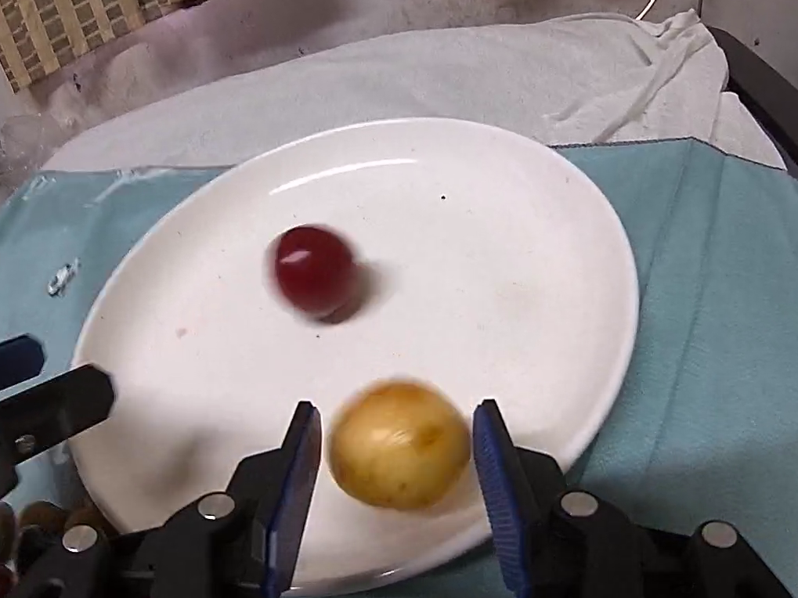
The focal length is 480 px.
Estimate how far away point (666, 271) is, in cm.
17.1
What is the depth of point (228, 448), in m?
0.181
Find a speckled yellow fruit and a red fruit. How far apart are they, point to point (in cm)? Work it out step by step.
Speckled yellow fruit: pixel (399, 447), depth ≈ 12.0 cm
Red fruit: pixel (317, 274), depth ≈ 18.7 cm
Offset in the image plane ≈ 5.7 cm
Depth offset = 18.7 - 12.0 = 6.7 cm
Distance = sqrt(offset in the image plane^2 + depth offset^2) = sqrt(5.7^2 + 6.7^2) = 8.8 cm
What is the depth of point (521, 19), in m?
0.836
